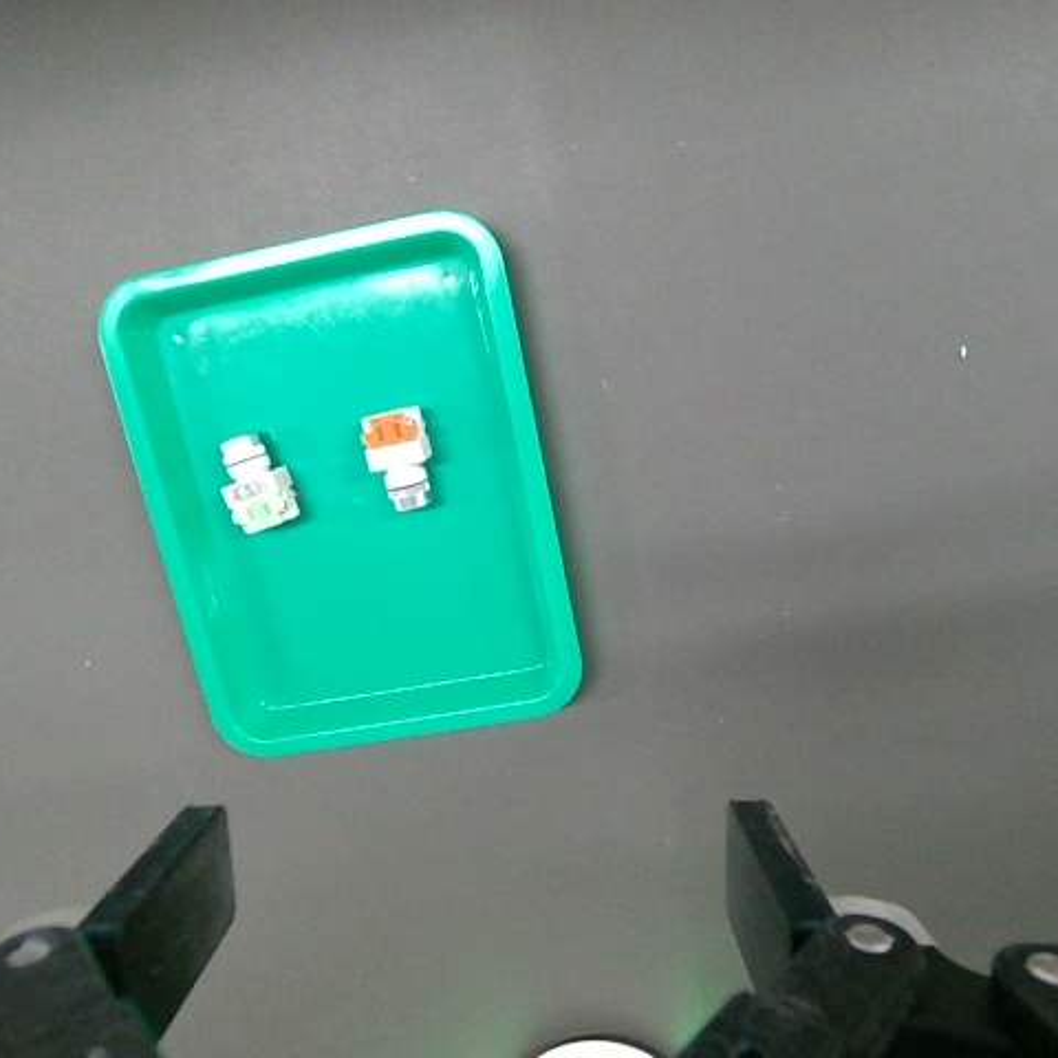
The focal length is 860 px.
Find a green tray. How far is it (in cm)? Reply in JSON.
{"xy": [360, 622], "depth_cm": 60.7}
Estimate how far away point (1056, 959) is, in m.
0.097
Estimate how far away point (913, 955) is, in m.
0.102
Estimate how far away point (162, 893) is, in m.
0.123
